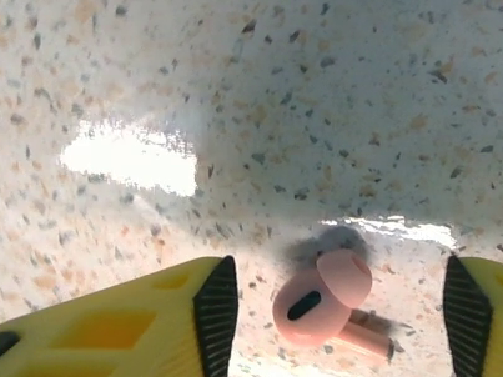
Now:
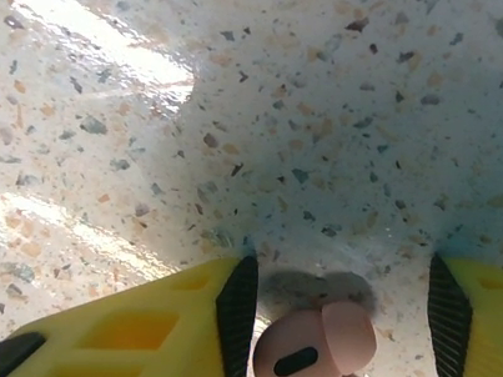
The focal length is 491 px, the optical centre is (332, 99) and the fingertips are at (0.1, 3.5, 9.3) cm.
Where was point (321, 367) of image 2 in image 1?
[326, 305]
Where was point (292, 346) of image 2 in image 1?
[300, 294]
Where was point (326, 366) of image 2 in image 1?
[331, 303]
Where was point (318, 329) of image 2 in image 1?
[318, 277]
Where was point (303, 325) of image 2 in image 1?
[307, 276]
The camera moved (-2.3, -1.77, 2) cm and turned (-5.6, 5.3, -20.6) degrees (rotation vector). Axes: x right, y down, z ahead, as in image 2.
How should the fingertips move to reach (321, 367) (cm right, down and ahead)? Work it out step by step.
Match in image 1: (326, 305)
Lens distortion: small
Without the rotation = (326, 305) rotated by (5.6, -5.3, 20.6) degrees = (220, 231)
Parallax in y = 231 - 367 = -136 px
Pixels from centre = 231 - 99 = 132 px
Depth = (focal length × move down - pixels from centre × move ahead) / parallax = (491 × (-1.77) - 132 × 2) / (-136) = (-869.07 - 264) / (-136) = -1133.07 / (-136) = 8.3 cm
Right of the camera = (x - centre x) × depth / focal length = (321 - 332) × 8.3 / 491 = -0.2 cm
Down from the camera = (y - centre y) × depth / focal length = (367 - 99) × 8.3 / 491 = 4.5 cm
Offset = (right, down, depth) - fingertips = (-0.2, 4.5, 8.3) - (0.1, 3.5, 9.3) = (-0.3, 1.0, -1.0) cm
Is that point where the fingertips would close? yes
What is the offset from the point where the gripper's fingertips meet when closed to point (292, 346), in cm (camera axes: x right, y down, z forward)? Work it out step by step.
Match in image 1: (300, 294)
Lens distortion: small
Without the rotation = (300, 294) rotated by (5.6, -5.3, 20.6) degrees = (199, 213)
Parallax in y = 213 - 346 = -133 px
Pixels from centre = 213 - 99 = 114 px
Depth = (focal length × move down - pixels from centre × move ahead) / parallax = (491 × (-1.77) - 114 × 2) / (-133) = (-869.07 - 228) / (-133) = -1097.07 / (-133) = 8.2 cm
Right of the camera = (x - centre x) × depth / focal length = (292 - 332) × 8.2 / 491 = -0.7 cm
Down from the camera = (y - centre y) × depth / focal length = (346 - 99) × 8.2 / 491 = 4.1 cm
Offset = (right, down, depth) - fingertips = (-0.7, 4.1, 8.2) - (0.1, 3.5, 9.3) = (-0.8, 0.6, -1.1) cm
Is that point where the fingertips would close? yes
